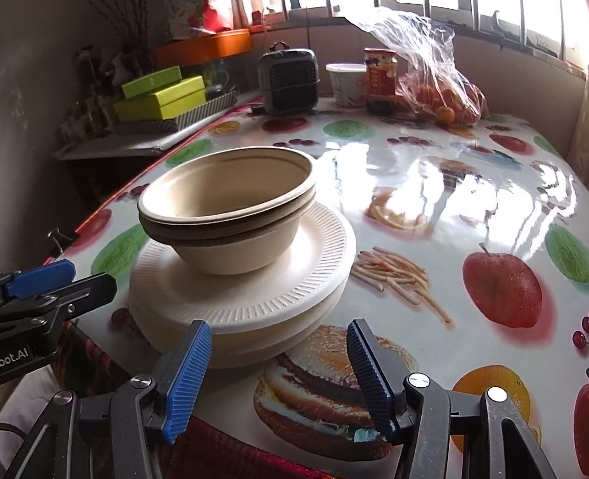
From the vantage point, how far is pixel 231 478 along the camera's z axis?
115mm

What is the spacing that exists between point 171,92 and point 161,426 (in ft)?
2.27

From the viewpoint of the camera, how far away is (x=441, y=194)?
0.28 metres

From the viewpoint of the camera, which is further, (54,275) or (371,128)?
(371,128)

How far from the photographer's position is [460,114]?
0.44 m

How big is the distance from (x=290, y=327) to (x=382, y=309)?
0.238 ft

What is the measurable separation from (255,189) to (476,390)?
228 millimetres

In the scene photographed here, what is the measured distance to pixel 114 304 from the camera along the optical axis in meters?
0.21

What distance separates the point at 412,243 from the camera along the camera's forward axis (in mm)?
231

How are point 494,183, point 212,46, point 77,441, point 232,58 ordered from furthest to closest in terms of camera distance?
point 232,58 → point 212,46 → point 494,183 → point 77,441

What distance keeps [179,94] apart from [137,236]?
47.3 centimetres

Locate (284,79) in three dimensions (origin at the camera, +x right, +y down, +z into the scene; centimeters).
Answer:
(-1.4, -30.8, 48.0)

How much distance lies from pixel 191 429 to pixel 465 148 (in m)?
0.49

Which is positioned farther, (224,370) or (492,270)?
(492,270)

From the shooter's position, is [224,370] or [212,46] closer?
[224,370]

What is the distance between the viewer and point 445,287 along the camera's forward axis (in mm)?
193

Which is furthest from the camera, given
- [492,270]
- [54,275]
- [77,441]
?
[492,270]

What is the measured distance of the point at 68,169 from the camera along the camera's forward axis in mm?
862

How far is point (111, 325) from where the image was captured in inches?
7.59

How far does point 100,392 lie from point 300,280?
0.18 metres

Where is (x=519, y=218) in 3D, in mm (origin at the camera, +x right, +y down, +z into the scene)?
(255, -27, 244)

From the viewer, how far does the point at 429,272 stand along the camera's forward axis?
0.20 meters

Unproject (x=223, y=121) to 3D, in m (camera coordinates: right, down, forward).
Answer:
(-0.148, -0.254, 0.557)
